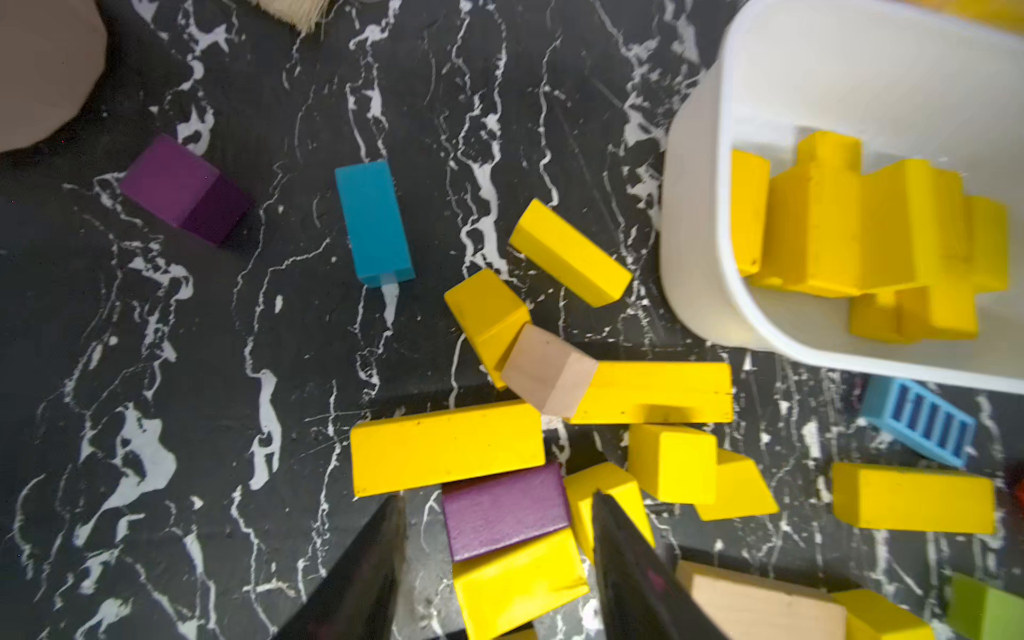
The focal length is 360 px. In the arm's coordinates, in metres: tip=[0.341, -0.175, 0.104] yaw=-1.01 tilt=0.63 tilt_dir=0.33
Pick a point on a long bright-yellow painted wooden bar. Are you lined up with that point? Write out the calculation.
Long bright-yellow painted wooden bar: at (447, 445)
Where the gripper would land if it went straight down: (475, 449)
Gap right in the picture ≈ -0.013 m
Gap up in the picture ≈ 0.002 m
Picture right, in the arm's axes = (cos(yaw), sin(yaw)) = (cos(-1.01), sin(-1.01)) = (0.532, -0.847)
Picture up, in the arm's axes = (-sin(yaw), cos(yaw)) = (0.847, 0.532)
Move = gap right · picture right + gap up · picture up = -0.013 · (0.532, -0.847) + 0.002 · (0.847, 0.532) = (-0.005, 0.012) m
Target = tip + move = (0.341, -0.175) + (-0.005, 0.012) = (0.336, -0.163) m
Distance to move = √((-0.005)² + 0.012²) = 0.013 m
Lined up (within 0.02 m)? 0.013 < 0.02, so yes
